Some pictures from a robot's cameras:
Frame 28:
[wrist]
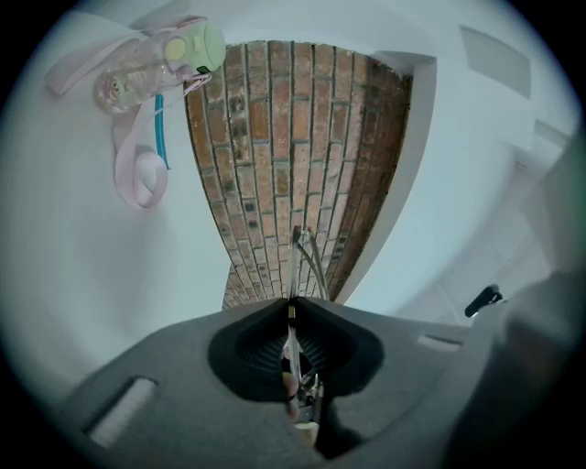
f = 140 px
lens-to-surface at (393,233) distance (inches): 19.6
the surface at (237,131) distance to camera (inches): 12.9
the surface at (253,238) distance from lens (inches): 23.0
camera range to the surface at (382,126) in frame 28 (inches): 14.2
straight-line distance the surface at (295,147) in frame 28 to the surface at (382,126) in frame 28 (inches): 12.6
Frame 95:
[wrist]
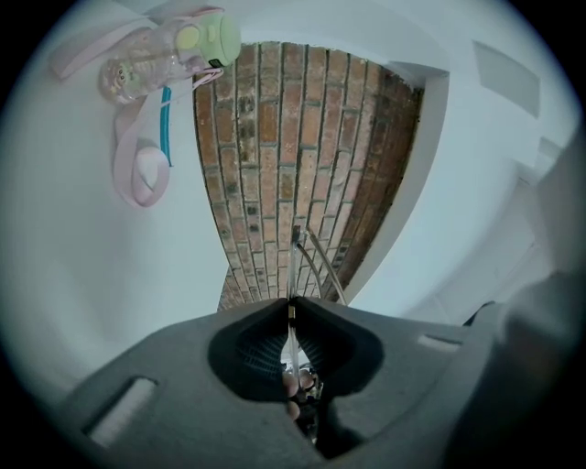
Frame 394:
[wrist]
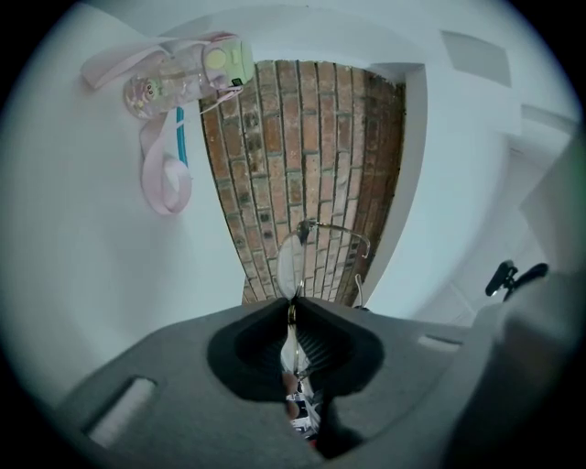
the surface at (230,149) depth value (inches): 14.5
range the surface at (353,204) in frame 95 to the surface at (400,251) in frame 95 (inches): 11.8
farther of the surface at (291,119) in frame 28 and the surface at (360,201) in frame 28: surface at (360,201) in frame 28
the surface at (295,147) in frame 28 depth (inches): 15.0
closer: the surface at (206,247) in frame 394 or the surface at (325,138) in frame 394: surface at (206,247) in frame 394
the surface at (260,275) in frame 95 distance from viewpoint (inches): 28.4
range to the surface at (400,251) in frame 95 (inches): 20.3
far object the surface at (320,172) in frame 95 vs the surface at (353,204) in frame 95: surface at (353,204) in frame 95
